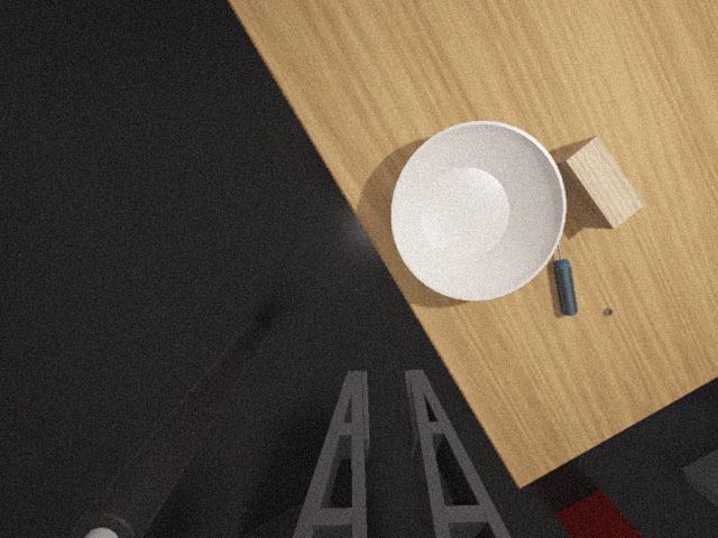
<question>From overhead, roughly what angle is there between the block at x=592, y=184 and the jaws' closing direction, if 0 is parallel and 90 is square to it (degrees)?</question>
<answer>51</answer>
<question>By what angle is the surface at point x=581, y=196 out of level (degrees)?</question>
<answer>90</answer>
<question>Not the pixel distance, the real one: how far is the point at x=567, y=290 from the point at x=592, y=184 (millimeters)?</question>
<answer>142</answer>
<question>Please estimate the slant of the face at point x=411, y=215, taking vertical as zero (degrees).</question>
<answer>46</answer>
